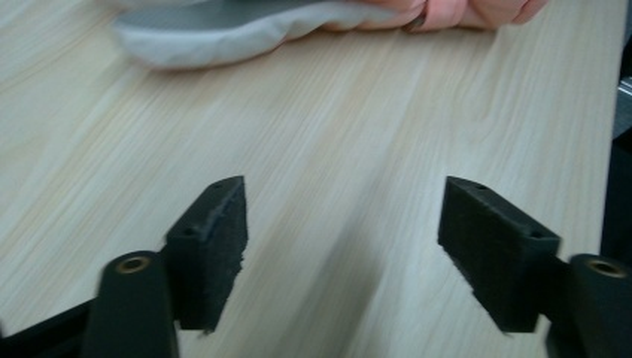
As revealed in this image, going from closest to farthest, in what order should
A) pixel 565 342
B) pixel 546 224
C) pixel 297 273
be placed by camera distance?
1. pixel 565 342
2. pixel 297 273
3. pixel 546 224

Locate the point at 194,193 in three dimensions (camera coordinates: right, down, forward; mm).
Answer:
(-50, 6, 133)

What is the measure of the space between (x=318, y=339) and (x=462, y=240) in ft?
0.21

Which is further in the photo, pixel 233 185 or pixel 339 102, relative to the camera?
pixel 339 102

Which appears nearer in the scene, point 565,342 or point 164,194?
point 565,342

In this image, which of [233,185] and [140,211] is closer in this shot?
[233,185]

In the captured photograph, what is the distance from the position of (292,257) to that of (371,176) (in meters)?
0.05

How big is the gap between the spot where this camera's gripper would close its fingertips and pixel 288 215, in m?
0.03

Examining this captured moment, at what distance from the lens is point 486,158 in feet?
0.51

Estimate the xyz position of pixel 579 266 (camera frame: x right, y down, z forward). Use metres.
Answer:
(0.053, 0.017, 0.064)

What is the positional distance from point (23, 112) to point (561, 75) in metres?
0.27

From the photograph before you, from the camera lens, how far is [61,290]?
11.5cm

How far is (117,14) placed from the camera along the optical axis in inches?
6.30

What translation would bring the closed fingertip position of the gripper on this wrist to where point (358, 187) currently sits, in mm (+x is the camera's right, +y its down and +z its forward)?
(9, -4, 30)

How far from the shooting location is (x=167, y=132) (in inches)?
5.57

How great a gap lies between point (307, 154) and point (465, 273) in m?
0.08

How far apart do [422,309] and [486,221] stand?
0.210ft

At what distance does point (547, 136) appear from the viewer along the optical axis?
0.17 metres

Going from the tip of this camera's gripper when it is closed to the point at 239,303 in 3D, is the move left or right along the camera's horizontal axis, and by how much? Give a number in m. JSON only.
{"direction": "left", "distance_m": 0.038}

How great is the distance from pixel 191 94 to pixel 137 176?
4.4cm

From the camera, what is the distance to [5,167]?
0.419 feet

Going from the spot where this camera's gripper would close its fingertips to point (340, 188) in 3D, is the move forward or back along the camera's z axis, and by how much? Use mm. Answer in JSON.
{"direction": "forward", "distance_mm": 28}

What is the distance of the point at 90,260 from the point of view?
120mm

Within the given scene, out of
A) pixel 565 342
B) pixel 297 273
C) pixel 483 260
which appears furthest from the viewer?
pixel 297 273

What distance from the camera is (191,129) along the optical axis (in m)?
0.14

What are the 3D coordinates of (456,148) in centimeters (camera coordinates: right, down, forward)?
(6.8, -1.5, 15.6)

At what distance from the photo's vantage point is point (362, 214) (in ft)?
0.46
